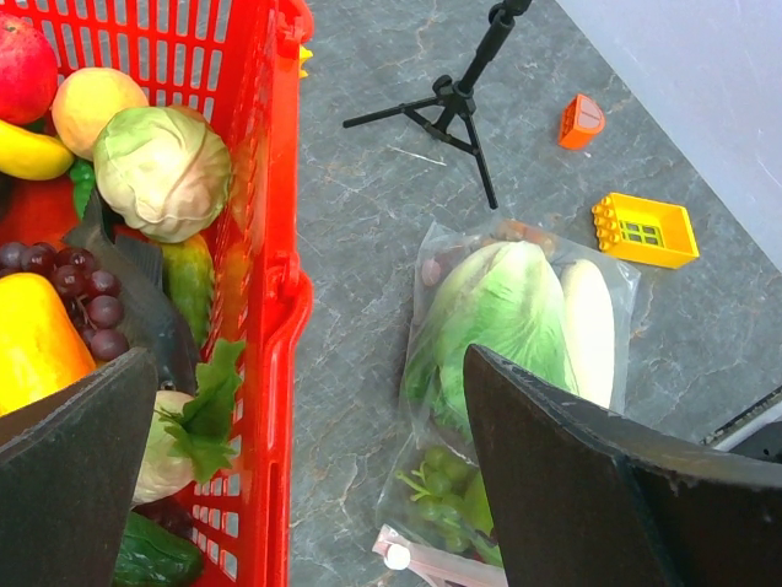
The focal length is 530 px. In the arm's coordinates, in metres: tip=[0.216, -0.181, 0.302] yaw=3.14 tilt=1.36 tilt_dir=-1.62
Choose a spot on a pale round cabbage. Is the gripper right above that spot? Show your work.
Pale round cabbage: pixel (161, 170)
Where the gripper would land: (280, 406)
Offset right in the picture ≈ -0.066 m
Offset up in the picture ≈ 0.177 m
Picture right, in the arm's axes = (cos(yaw), sin(yaw)) = (cos(3.14), sin(3.14)) = (-1.000, 0.002)
Picture up, in the arm's axes = (-sin(yaw), cos(yaw)) = (-0.002, -1.000)
Move = offset right · picture right + offset up · picture up = -0.066 · (-1.000, 0.002) + 0.177 · (-0.002, -1.000) = (0.066, -0.177) m
Target = tip + move = (0.216, -0.181) + (0.066, -0.177) = (0.282, -0.358) m
Length of the move = √(0.066² + (-0.177)²) = 0.189 m
Lined up (within 0.02 m)? 0.189 ≥ 0.02, so no
